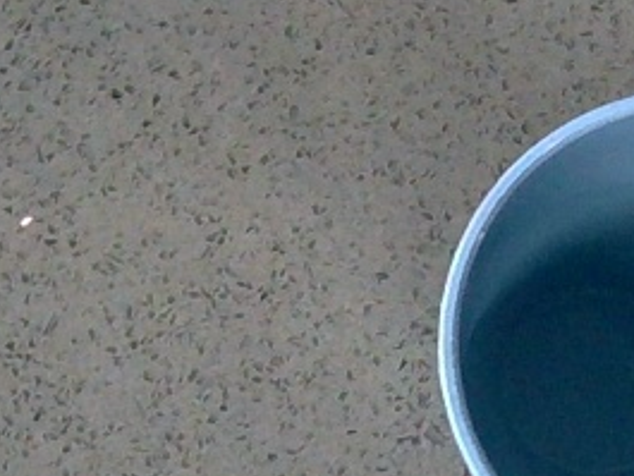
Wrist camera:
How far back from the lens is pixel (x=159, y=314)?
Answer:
10.1 inches
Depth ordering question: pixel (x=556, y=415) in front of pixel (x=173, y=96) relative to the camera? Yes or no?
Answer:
yes
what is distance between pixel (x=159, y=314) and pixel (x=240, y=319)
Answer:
0.9 inches
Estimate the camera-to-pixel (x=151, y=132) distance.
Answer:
10.6 inches
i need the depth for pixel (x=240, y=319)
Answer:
9.9 inches
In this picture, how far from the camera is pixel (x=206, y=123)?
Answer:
10.5 inches
